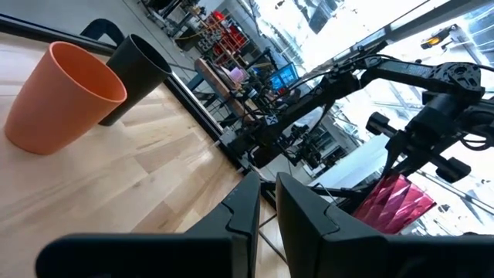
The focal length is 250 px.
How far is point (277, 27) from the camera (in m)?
4.865
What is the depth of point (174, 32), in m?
4.720
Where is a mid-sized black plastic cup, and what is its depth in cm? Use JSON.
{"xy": [137, 64], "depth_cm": 33.4}
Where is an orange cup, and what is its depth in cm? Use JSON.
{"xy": [72, 92], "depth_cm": 21.9}
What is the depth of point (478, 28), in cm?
227.0
